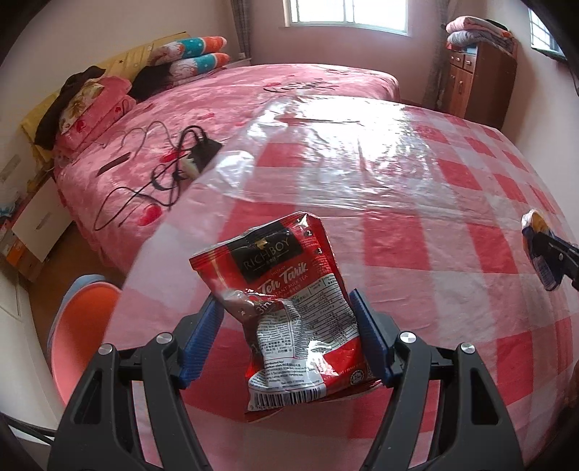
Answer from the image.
How far away does pixel (474,227) sit from the point where this was shot?
154 mm
What distance separates the crumpled red Teh Tarik sachet at (286,308) from the camera?
102 mm
What distance is the pink bed at (203,120) from the camera at?
640 mm
Which is nearer to us in this shot, the red-and-white checked table at (416,246) or pixel (312,330)?
pixel (312,330)
Tell me the distance from the camera to pixel (250,157).
241 mm
Measure the pink bed at (203,120) to the red-and-white checked table at (416,246), straight line.
739 mm
What depth does the camera see pixel (425,130) at?
277 mm
